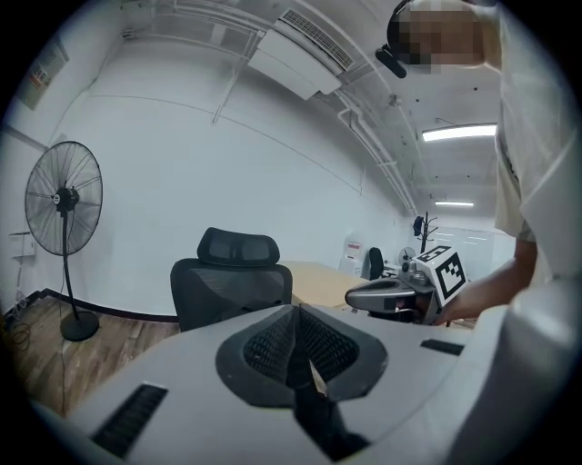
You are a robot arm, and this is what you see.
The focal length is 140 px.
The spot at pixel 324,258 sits 2.08 m from the camera.
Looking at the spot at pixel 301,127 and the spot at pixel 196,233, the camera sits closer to the spot at pixel 196,233.
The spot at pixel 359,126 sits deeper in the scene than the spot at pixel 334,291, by 0.72 m.
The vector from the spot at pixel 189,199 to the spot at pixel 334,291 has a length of 1.39 m.
